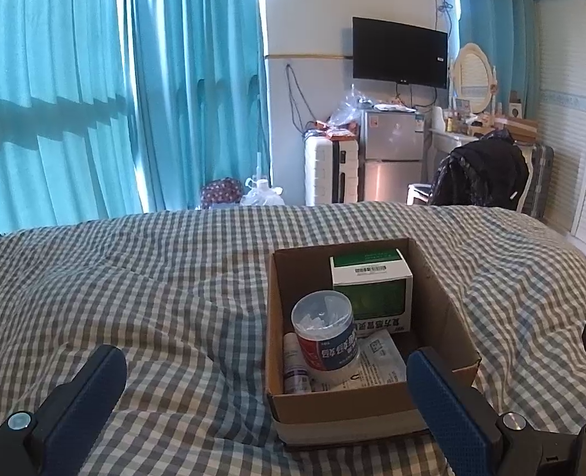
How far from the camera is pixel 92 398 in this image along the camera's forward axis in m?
0.07

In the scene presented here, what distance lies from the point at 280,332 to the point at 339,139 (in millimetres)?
1654

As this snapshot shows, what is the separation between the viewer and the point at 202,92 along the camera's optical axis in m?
2.17

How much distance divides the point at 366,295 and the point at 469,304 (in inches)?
8.50

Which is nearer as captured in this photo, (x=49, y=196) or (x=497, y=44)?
(x=49, y=196)

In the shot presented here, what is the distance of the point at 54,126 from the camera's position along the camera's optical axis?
3.542 feet

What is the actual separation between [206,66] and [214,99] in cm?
24.7

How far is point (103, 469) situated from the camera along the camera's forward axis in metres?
0.19

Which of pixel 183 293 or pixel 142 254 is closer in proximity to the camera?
pixel 183 293

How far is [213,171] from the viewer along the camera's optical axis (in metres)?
2.43

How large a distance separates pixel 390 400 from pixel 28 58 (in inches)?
56.98

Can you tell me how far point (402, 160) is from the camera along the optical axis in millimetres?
2036

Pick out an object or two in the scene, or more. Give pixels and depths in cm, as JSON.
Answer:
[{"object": "cardboard box", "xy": [367, 404], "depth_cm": 25.4}, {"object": "paper packet", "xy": [381, 357], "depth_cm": 35.2}, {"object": "jar", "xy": [325, 331], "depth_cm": 30.9}, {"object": "small bottle", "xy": [295, 371], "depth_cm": 35.4}, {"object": "green carton", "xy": [375, 294], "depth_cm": 36.9}]

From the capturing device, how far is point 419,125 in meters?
1.96

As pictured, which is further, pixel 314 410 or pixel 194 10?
pixel 194 10

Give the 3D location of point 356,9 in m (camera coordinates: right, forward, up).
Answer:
(0.458, 1.919, 1.546)

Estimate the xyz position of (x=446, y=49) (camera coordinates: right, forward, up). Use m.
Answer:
(1.135, 2.032, 1.370)

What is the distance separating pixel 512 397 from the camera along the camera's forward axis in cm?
29.7
